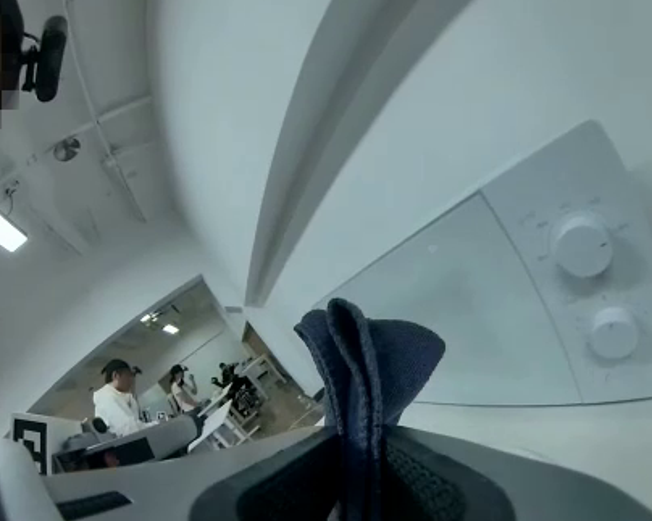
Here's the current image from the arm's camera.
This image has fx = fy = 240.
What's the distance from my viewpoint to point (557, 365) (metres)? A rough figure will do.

I'd estimate 0.15 metres.

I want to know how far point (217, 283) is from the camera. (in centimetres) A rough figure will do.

290 centimetres.

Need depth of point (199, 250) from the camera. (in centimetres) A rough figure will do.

Estimated at 298 centimetres.

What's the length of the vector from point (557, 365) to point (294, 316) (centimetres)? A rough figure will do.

They're about 207 centimetres apart.

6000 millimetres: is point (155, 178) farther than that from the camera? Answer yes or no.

no

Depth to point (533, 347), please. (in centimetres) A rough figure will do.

That's 17 centimetres.

